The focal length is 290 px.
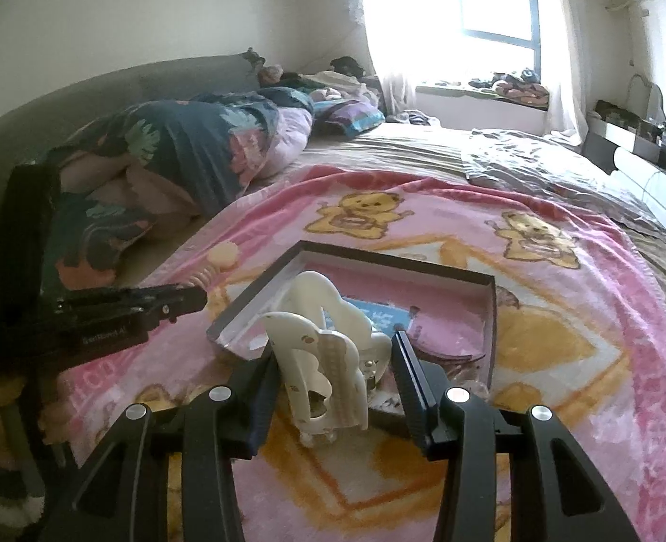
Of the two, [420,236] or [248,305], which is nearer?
[248,305]

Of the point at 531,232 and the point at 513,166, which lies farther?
the point at 513,166

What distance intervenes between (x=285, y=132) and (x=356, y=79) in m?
1.76

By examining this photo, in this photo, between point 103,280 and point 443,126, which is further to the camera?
point 443,126

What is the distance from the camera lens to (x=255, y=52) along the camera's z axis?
1.73 m

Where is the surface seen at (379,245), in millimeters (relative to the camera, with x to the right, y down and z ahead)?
(80, -44, 497)

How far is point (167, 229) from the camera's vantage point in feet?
2.05

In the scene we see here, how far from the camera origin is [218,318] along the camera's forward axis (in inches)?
12.94

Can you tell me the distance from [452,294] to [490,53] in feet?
10.34

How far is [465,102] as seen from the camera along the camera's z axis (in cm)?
217.6

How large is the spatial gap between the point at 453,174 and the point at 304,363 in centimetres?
85.8

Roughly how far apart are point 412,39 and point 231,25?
5.396 feet

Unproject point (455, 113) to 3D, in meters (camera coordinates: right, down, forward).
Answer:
(1.141, -1.463, 2.269)

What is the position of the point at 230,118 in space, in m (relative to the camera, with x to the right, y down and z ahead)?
(-0.246, -0.360, 0.595)

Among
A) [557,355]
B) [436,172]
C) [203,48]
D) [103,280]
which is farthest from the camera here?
[203,48]

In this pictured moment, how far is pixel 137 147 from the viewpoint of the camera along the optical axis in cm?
46.2

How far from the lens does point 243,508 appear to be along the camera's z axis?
0.18 m

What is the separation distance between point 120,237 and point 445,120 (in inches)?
107.47

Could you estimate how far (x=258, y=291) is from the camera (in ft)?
1.28

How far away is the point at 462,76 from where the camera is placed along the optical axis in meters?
2.24

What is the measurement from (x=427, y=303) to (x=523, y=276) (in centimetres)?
18.3

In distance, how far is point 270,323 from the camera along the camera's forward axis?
0.312 ft

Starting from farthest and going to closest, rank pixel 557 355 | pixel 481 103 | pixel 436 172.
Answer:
1. pixel 481 103
2. pixel 436 172
3. pixel 557 355
